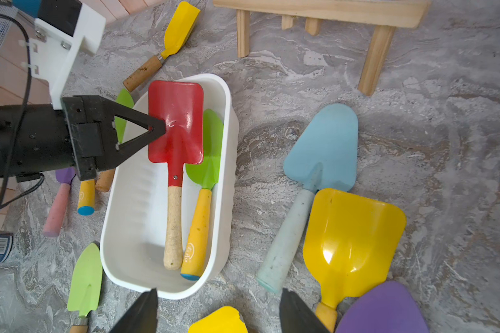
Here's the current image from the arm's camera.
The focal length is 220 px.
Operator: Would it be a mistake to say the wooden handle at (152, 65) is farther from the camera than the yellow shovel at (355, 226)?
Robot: no
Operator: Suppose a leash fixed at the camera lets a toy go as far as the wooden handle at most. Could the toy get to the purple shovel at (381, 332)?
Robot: yes
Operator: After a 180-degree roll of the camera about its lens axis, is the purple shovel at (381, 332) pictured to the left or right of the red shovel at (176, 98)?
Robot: left
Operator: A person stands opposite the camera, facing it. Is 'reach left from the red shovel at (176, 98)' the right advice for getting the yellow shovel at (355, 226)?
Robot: yes
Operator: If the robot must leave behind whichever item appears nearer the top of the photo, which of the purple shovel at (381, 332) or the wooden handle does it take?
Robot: the purple shovel
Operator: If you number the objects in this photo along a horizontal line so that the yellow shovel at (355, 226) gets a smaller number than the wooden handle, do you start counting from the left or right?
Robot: right
